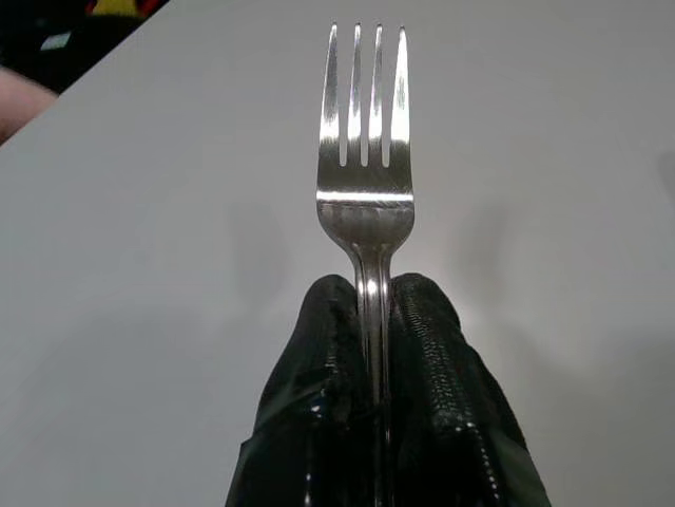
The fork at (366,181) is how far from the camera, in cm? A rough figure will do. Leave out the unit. 12
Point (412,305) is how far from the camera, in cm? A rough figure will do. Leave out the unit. 8
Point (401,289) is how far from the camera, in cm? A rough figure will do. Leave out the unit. 9
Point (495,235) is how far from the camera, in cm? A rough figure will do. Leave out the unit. 20
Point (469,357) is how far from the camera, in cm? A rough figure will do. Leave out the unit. 7
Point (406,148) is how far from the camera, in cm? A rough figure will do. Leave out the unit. 12
